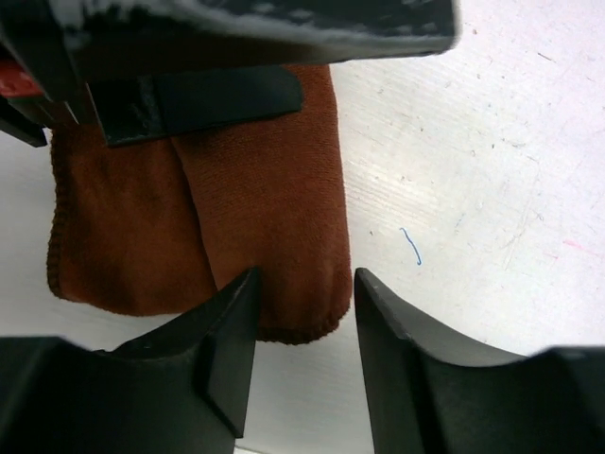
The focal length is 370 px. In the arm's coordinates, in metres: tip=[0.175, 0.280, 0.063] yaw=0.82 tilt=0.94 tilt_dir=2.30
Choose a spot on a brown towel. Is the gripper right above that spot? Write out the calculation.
Brown towel: at (135, 250)
Going straight down, the gripper lands at: (306, 277)
Error right in the image ≈ -0.074 m
Error up in the image ≈ 0.010 m
Image right, in the arm's axes = (cos(yaw), sin(yaw)) = (cos(0.82), sin(0.82)) = (0.682, 0.731)
Image up, in the arm's axes = (-sin(yaw), cos(yaw)) = (-0.731, 0.682)
Move = error right * image right + error up * image up = -0.074 * (0.682, 0.731) + 0.010 * (-0.731, 0.682) = (-0.058, -0.047) m
Target = tip + move = (0.175, 0.280) + (-0.058, -0.047) = (0.117, 0.233) m
Length of the move = sqrt((-0.058)^2 + (-0.047)^2) = 0.075 m
Lined up (within 0.02 m)? 0.075 >= 0.02, so no
